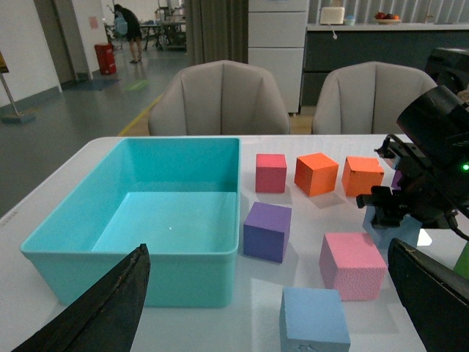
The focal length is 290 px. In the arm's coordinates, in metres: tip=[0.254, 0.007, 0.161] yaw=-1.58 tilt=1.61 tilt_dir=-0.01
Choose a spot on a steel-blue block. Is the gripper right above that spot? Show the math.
Steel-blue block: pixel (377, 232)
Where the gripper would land: below the picture
Gap right in the picture ≈ 0.208 m
Gap up in the picture ≈ 0.261 m
Picture right, in the arm's axes = (cos(yaw), sin(yaw)) = (cos(-1.58), sin(-1.58)) = (-0.009, -1.000)
Picture up, in the arm's axes = (-sin(yaw), cos(yaw)) = (1.000, -0.009)
Move = gap right × picture right + gap up × picture up = 0.208 × (-0.009, -1.000) + 0.261 × (1.000, -0.009) = (0.259, -0.210) m
Goal = tip + move = (0.254, 0.007) + (0.259, -0.210) = (0.513, -0.203) m
Length of the move = √(0.259² + (-0.210)²) = 0.333 m
Lined up (within 0.02 m)? 0.333 ≥ 0.02, so no
